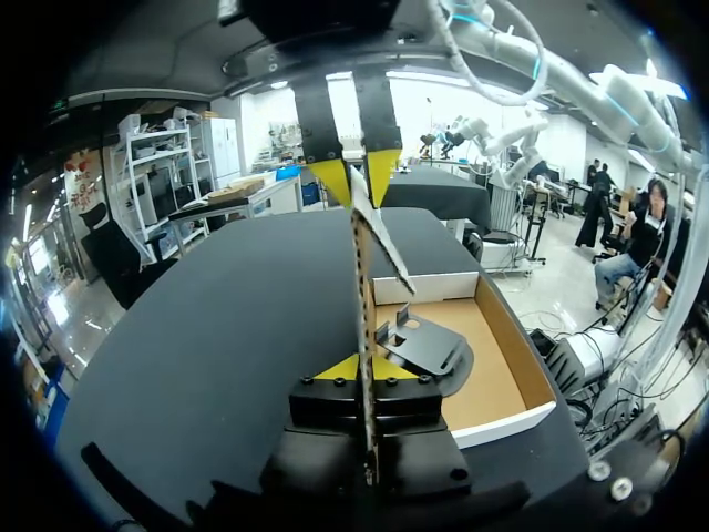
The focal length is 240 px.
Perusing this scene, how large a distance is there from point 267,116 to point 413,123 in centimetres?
293.7

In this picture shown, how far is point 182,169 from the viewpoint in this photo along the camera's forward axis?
2.324 metres

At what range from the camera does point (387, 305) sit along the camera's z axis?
1.000ft

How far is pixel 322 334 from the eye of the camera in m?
0.265

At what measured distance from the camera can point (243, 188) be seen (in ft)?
3.838

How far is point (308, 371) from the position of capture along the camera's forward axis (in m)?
0.218

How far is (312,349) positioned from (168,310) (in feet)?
0.970

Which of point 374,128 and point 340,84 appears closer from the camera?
point 374,128

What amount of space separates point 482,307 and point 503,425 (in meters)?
0.177

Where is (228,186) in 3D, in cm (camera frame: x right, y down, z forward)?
(-100.2, -64.4, 142.6)

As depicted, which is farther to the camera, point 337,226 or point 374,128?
point 337,226

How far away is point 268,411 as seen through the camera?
0.176m

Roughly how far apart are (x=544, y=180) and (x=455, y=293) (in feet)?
6.703

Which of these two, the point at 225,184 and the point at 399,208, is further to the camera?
the point at 225,184

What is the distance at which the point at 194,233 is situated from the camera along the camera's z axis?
260.2 cm

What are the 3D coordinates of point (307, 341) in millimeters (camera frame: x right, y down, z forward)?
(-66, 78, 255)

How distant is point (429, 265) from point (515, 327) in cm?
20.3

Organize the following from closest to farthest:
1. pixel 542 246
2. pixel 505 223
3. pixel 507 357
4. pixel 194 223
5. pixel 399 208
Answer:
pixel 507 357 < pixel 399 208 < pixel 505 223 < pixel 542 246 < pixel 194 223

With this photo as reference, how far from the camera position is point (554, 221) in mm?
3022

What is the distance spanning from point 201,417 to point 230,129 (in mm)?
4507

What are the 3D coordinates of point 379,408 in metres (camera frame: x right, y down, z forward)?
(0.005, 0.045, 0.070)

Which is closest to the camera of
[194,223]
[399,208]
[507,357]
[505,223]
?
[507,357]

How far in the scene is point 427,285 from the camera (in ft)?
0.974
